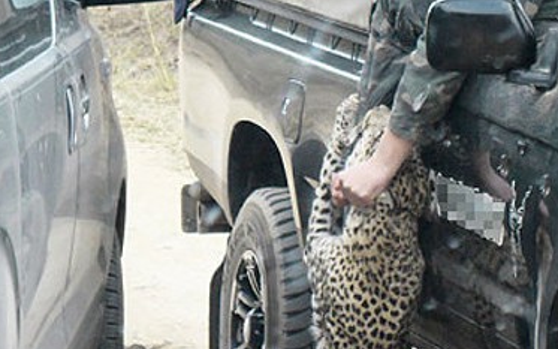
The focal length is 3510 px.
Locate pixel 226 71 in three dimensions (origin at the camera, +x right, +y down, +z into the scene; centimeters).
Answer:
(-20, -39, 1326)

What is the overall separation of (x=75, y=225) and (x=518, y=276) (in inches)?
42.6

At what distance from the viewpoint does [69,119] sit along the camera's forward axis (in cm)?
850

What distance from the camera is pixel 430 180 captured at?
9446 mm

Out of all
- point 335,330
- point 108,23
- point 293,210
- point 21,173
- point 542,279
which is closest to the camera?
point 21,173

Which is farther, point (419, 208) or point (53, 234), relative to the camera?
point (419, 208)

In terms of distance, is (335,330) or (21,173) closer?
(21,173)

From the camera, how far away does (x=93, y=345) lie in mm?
9841

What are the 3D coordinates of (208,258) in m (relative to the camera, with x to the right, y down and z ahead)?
(-0.38, 0.45, 19.01)

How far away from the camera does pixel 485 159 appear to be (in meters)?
8.82

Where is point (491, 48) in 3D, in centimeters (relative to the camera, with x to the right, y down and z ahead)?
(49, -29, 809)

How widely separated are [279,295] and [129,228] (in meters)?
8.71

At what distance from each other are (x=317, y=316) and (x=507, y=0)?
207 cm

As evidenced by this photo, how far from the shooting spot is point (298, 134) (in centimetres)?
1168

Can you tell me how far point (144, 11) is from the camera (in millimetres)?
35138

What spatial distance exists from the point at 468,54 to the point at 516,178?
474 millimetres

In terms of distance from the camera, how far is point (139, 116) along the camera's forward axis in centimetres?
2861

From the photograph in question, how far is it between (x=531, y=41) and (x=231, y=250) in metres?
4.59

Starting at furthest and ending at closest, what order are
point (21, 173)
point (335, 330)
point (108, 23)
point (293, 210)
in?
1. point (108, 23)
2. point (293, 210)
3. point (335, 330)
4. point (21, 173)

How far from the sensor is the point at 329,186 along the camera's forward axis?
1009cm

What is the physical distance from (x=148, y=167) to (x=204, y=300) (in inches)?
312

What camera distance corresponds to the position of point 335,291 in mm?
9559

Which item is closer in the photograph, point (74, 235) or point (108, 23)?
point (74, 235)
